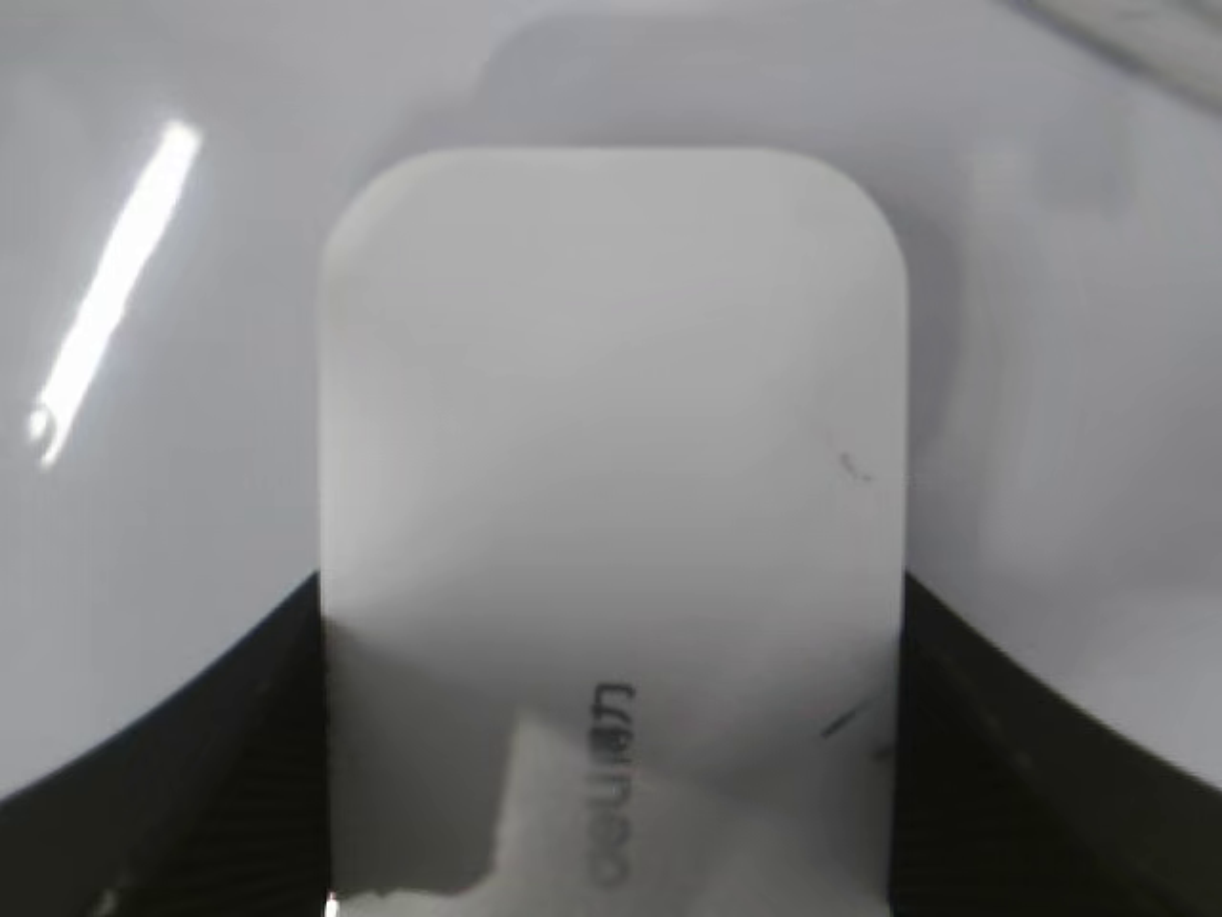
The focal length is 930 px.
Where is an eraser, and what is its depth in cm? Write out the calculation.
Pixel: (611, 497)
Endpoints: (321, 533), (905, 533)
Size in pixels = 905 − 321 = 584 px
Real size ≈ 6.1 cm
Depth = focal length × real size / size in pixels = 930 × 6.1 / 584 = 9.7 cm
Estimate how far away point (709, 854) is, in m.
0.10
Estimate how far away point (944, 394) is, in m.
0.12
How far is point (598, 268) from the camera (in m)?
0.10
